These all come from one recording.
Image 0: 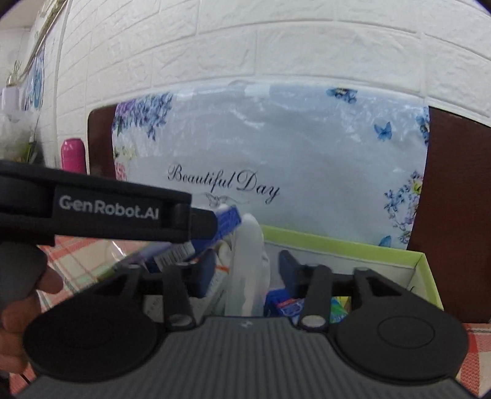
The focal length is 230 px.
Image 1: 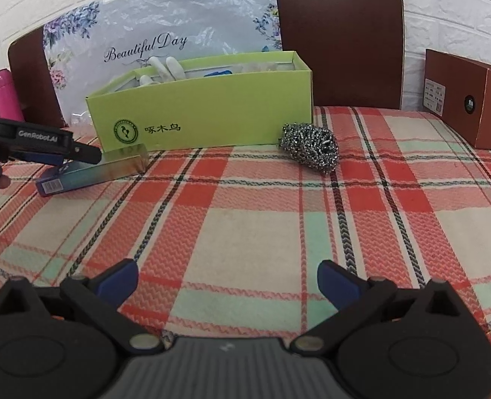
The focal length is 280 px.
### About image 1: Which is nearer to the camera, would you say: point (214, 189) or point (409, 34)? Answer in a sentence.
From the camera's viewpoint, the closer of point (214, 189) and point (409, 34) is point (214, 189).

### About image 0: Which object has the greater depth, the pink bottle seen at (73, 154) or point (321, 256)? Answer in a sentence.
Comparing point (321, 256) and the pink bottle seen at (73, 154), the more distant object is the pink bottle seen at (73, 154).

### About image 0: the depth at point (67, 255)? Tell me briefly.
Point (67, 255) is at a depth of 30.0 cm.

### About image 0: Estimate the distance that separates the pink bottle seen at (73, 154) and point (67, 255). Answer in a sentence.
The direct distance between the pink bottle seen at (73, 154) and point (67, 255) works out to 22.7 cm.

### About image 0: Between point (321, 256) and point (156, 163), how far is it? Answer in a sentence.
The vector from point (156, 163) to point (321, 256) has a length of 26.7 cm.

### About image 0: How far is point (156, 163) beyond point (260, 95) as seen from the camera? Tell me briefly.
Relative to point (260, 95), point (156, 163) is further back by 9.8 cm.

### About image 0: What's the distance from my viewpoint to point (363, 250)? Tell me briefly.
The scene depth at point (363, 250) is 20.9 cm.

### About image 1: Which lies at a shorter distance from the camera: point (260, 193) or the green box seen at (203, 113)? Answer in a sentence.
Weighing point (260, 193) against the green box seen at (203, 113) for camera distance, the nearer is point (260, 193).

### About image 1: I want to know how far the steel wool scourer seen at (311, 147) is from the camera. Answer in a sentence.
Measured from the camera, the steel wool scourer seen at (311, 147) is 26.2 cm away.

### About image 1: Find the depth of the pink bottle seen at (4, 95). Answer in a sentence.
The depth of the pink bottle seen at (4, 95) is 42.9 cm.

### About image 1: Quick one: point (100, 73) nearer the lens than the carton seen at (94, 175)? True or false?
False

